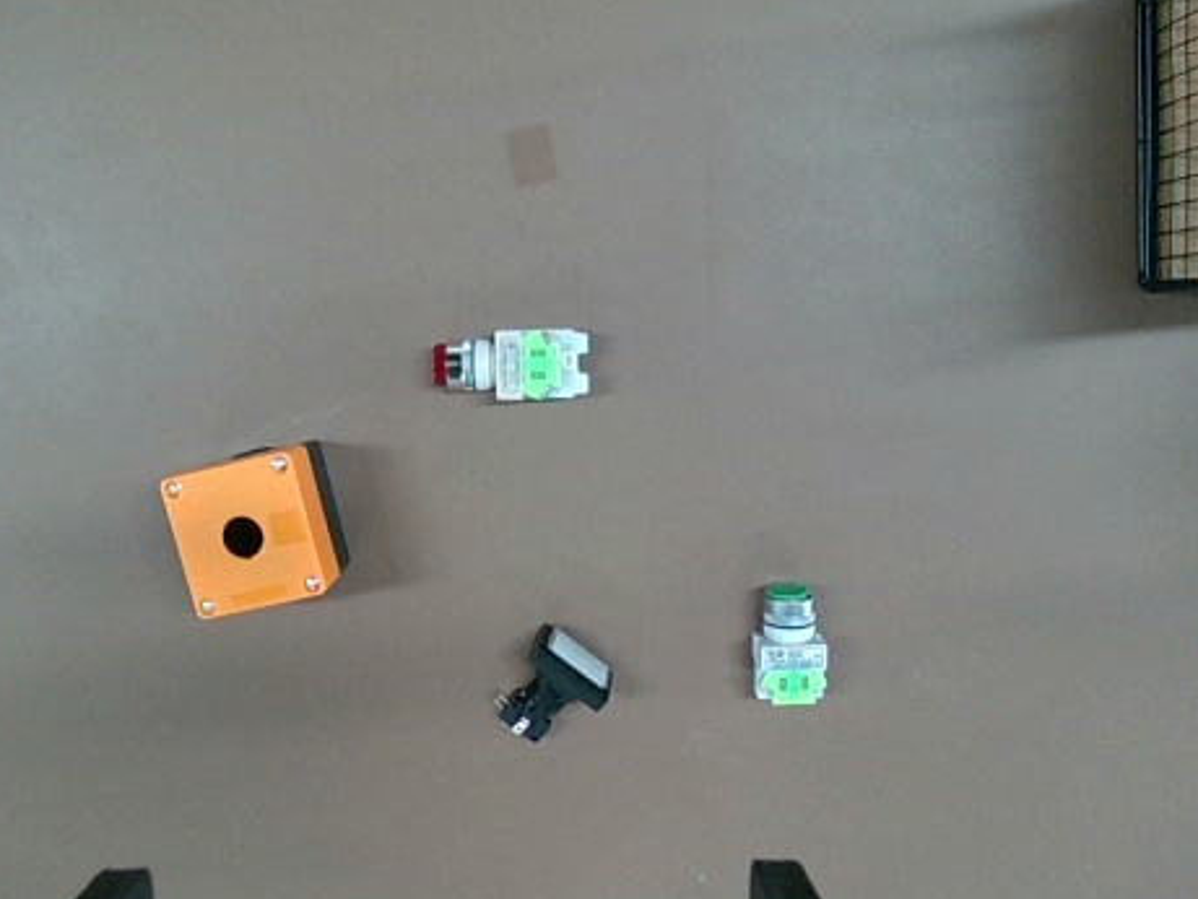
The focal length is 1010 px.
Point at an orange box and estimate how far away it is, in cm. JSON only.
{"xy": [250, 518], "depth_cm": 51.5}
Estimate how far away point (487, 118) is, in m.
0.536
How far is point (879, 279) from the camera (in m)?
0.543
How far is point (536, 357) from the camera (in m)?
0.533
